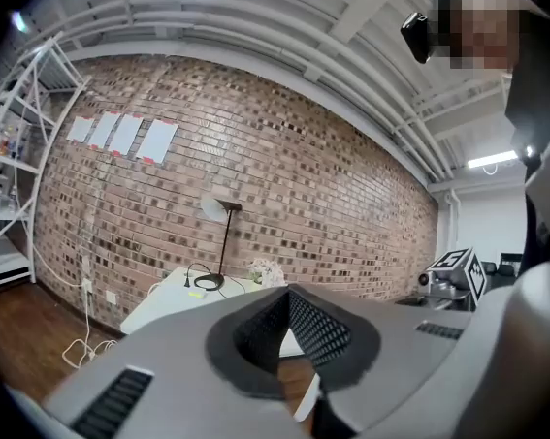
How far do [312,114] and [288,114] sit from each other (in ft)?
0.822

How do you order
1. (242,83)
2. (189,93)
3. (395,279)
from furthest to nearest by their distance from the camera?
(395,279) > (242,83) > (189,93)

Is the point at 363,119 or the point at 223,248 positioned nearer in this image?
the point at 223,248

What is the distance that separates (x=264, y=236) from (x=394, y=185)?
1699 millimetres

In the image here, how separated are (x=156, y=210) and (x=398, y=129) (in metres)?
2.350

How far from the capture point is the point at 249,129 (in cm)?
94.1

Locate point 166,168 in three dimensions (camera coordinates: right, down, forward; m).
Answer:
(-0.690, -0.315, 0.784)

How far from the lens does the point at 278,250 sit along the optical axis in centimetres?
100.4

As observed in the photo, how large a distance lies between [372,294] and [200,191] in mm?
1883

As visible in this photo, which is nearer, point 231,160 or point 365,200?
point 231,160

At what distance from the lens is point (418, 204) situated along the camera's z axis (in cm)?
170.1

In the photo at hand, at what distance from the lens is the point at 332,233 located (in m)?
1.141

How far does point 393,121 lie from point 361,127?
0.387 meters

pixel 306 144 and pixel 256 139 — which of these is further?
pixel 306 144

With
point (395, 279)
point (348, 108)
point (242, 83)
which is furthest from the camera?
point (395, 279)

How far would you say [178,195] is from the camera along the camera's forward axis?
2.668ft

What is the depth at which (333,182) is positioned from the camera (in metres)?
1.150

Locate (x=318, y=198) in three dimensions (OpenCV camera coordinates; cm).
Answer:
(34.2, -16.7, 110.4)

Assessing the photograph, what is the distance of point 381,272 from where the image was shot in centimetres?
135.6

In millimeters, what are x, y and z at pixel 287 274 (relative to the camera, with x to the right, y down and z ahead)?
(88, 401, 1021)

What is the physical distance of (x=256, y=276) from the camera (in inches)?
28.70

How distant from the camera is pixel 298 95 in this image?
1060 millimetres

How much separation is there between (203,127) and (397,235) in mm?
2239
